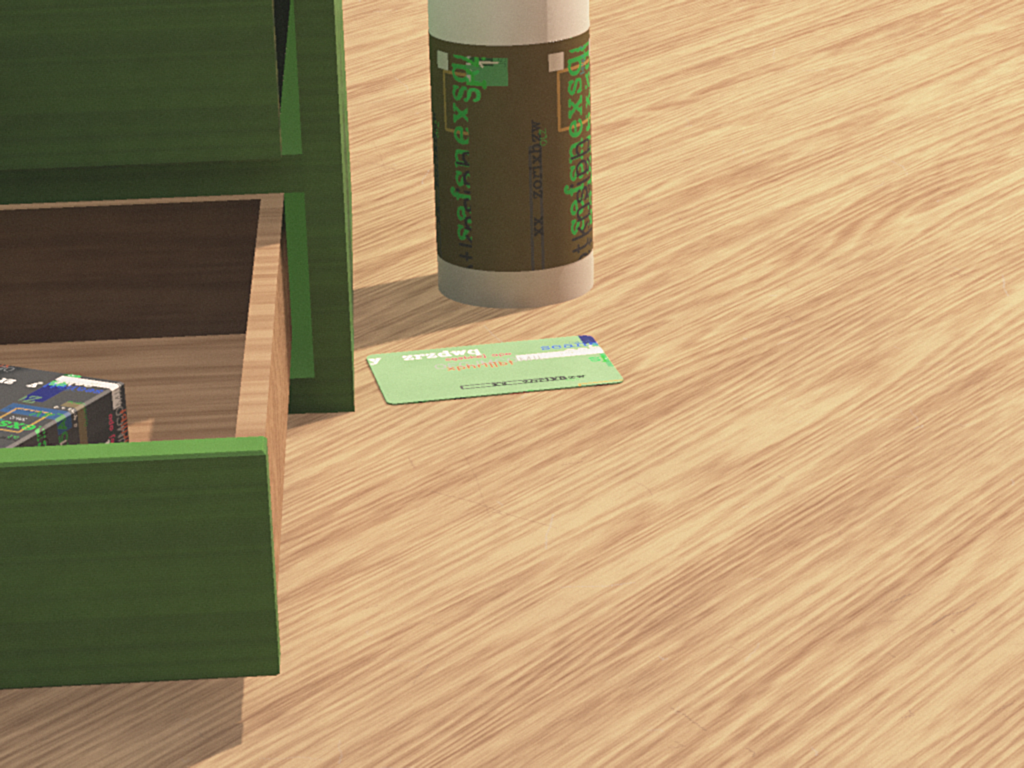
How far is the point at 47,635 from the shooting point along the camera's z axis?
2.224ft

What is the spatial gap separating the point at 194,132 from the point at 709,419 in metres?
0.201

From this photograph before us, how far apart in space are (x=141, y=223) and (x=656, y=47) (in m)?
0.571

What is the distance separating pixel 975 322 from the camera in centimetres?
98.6

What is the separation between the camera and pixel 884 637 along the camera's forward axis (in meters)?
0.732

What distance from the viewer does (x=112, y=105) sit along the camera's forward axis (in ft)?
2.819

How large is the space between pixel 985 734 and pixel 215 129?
0.339m

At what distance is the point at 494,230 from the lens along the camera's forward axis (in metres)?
1.007

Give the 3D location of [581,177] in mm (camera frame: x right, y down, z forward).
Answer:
(27, -80, 1014)

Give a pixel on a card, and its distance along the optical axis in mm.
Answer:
[492,370], 948 mm

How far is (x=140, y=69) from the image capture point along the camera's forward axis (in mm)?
856

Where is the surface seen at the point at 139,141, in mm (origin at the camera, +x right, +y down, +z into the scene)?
(-123, -80, 864)

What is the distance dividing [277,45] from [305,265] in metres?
0.119

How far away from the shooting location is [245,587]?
677 mm

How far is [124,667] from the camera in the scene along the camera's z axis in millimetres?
682

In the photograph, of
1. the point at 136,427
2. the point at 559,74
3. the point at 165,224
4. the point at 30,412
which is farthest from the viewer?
the point at 559,74

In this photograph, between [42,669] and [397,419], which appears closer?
[42,669]

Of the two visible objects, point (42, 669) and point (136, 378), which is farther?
point (136, 378)
